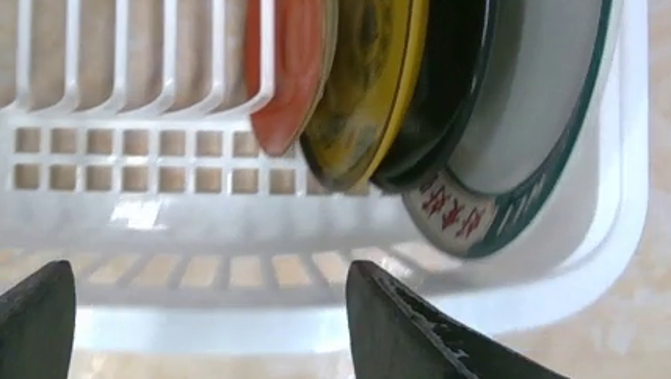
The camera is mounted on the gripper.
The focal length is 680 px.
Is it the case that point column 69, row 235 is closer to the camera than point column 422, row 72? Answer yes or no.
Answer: no
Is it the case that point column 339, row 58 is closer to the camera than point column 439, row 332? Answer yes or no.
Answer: no
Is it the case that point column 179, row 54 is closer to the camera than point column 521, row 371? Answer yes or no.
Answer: no
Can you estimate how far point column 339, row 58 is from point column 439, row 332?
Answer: 21.5cm
